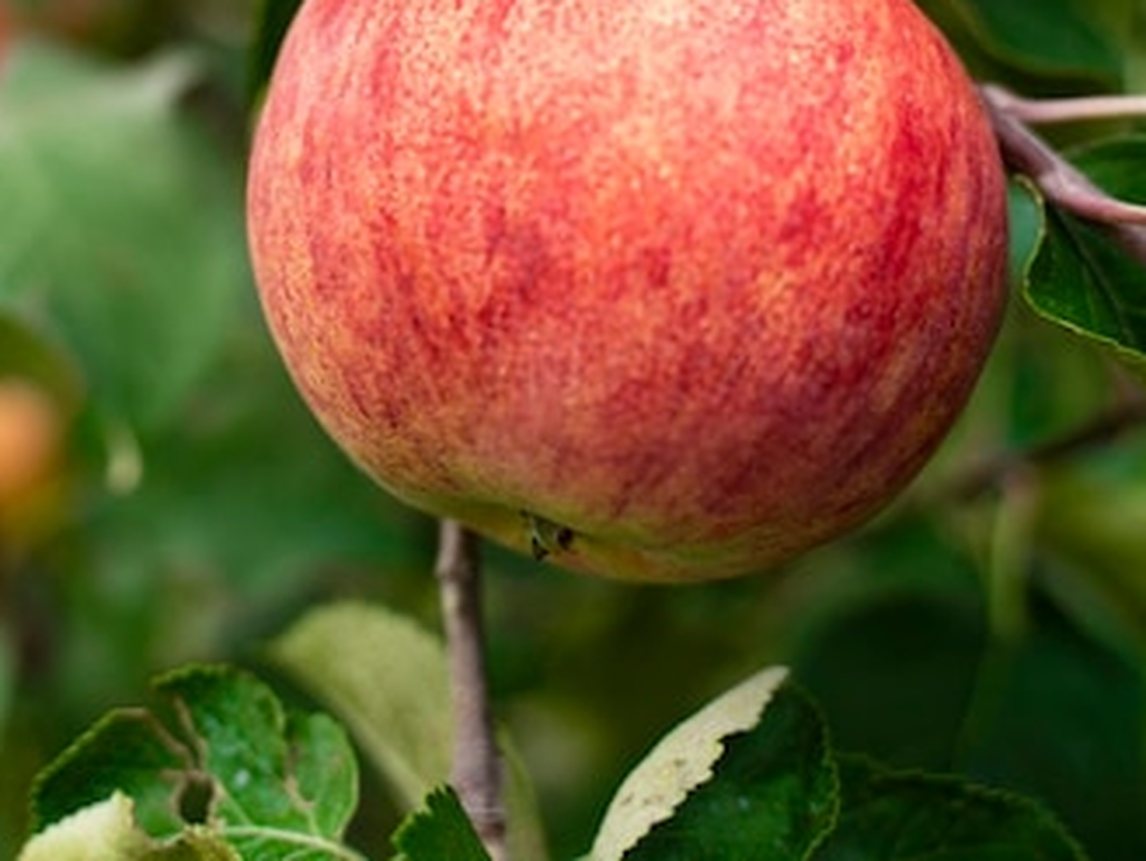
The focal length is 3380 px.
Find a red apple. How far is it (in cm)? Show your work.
Pixel: (625, 221)
Edges: (283, 54), (973, 381)
Apparent span = √((973 - 283)² + (381 - 54)²) = 764 px
Real span ≈ 7.6 cm
Distance = focal length · real span / apparent span = 3380 · 7.6 / 764 = 33.6 cm
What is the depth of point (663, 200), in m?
0.329
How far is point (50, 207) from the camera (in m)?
0.513
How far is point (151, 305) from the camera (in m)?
0.507
